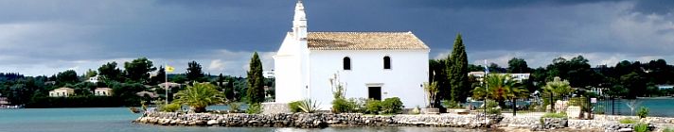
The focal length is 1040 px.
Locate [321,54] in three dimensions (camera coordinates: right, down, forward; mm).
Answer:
(-785, -596, 52490)

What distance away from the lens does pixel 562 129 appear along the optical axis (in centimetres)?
3917

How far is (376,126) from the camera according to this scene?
156 ft

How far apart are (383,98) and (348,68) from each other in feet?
7.88

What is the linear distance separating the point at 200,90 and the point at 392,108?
420 inches

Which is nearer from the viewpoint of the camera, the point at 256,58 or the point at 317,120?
the point at 317,120

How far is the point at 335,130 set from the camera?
4498cm

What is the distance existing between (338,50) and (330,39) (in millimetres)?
1531

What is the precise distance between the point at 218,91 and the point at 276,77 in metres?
3.24

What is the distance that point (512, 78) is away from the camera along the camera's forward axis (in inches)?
1936

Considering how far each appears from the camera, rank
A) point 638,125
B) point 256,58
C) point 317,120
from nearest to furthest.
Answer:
point 638,125 → point 317,120 → point 256,58

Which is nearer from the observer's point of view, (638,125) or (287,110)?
(638,125)

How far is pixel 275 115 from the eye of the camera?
49871 millimetres

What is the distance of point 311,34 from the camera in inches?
2151

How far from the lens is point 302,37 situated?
52.7 m

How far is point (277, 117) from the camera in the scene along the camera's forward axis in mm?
49776

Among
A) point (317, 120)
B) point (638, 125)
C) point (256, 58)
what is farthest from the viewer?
point (256, 58)

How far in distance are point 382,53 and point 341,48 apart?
225cm

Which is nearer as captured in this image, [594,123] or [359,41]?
[594,123]

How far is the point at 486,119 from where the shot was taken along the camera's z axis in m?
45.0

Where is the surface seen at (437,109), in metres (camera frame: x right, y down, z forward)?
(4.86, 2.12, 50.14)

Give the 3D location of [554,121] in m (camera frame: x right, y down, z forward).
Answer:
(8.41, 2.14, 40.24)

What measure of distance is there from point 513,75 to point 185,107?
69.8ft
